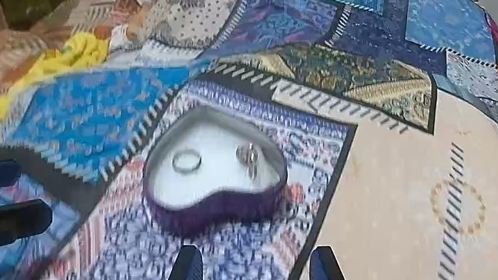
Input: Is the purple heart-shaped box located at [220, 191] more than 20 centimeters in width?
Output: nope
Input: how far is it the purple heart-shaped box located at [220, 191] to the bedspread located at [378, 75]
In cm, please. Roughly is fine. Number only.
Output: 23
